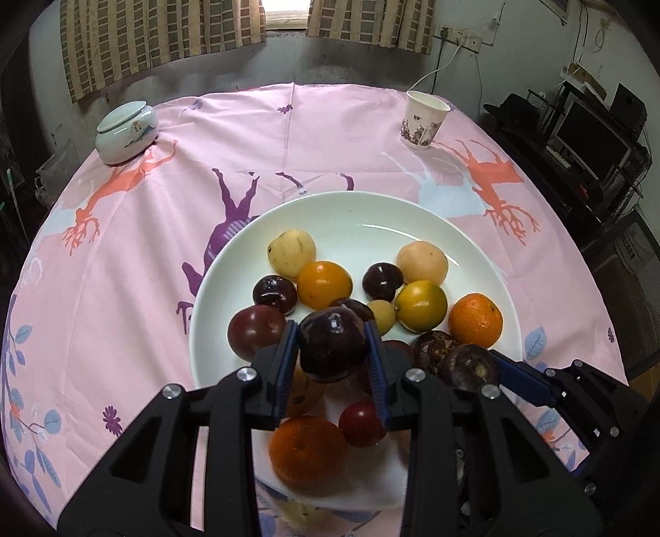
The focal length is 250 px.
the white plate @ (355, 219) camera distance - 236 millimeters
depth of point (187, 379) - 155 millimeters
range to the dark purple fruit @ (332, 345) - 102 millimeters
point-to-point distance point (187, 379)–the dark purple fruit @ (332, 345) - 132 millimeters
point (148, 181) camera distance - 272 millimeters
point (353, 321) camera distance - 111 millimeters
distance from camera to point (199, 323) - 155 millimeters
range the white plate @ (355, 219) to point (274, 103) - 347 millimeters
